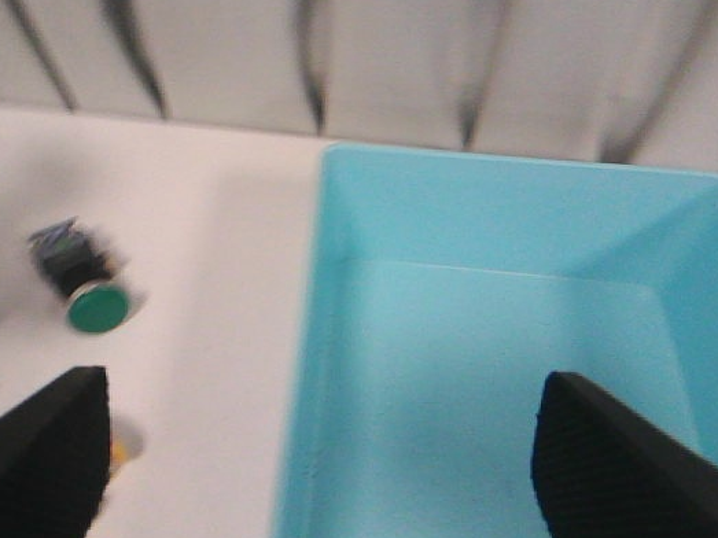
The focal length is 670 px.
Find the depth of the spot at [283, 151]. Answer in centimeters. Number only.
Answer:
53.4
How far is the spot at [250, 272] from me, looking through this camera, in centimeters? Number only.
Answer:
46.4
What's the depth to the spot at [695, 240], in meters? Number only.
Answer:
0.416
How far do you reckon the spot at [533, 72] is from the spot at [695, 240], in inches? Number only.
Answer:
5.8
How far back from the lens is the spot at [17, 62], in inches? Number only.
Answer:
20.0
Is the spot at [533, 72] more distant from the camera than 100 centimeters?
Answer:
no
